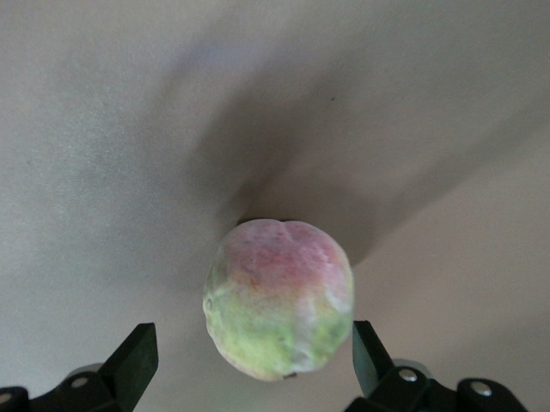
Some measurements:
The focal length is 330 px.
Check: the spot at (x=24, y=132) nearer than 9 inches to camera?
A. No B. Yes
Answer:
B
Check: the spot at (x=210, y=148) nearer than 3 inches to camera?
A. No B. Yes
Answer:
A
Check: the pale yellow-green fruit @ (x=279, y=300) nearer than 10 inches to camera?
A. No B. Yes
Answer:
B
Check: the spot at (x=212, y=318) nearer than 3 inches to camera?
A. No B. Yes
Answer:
A
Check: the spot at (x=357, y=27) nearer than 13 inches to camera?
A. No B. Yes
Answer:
B
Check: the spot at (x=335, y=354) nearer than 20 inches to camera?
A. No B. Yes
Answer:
B
